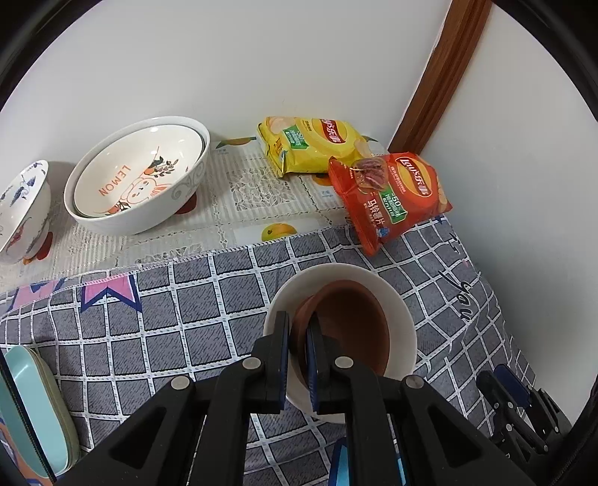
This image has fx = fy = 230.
<question>What's the distance to the point at [141, 227] from the camera position, in cm?</question>
<answer>19.5</answer>
<question>What is the Euclidean distance between the point at [446, 176] and the point at [141, 227], in cm?</question>
<answer>56.7</answer>
<question>i need the depth for the point at [446, 176]
Give it in cm.</question>
<answer>41.3</answer>
<question>What depth would a depth sensor at the camera report for the point at [149, 112], in cm?</question>
<answer>23.7</answer>
